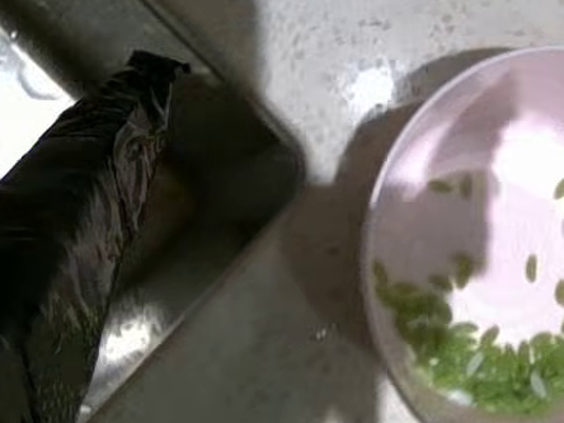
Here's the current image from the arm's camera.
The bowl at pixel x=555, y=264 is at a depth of 260 mm.
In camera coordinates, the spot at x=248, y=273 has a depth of 239 mm.
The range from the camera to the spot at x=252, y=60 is 240 mm.
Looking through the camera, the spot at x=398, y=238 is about 247 mm away.
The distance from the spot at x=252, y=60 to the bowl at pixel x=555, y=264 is 116 mm.
